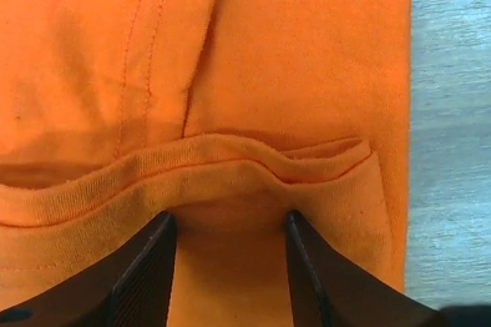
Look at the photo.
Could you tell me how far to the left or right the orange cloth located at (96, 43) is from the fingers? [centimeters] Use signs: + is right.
-3.8
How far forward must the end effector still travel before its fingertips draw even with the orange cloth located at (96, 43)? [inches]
1.4
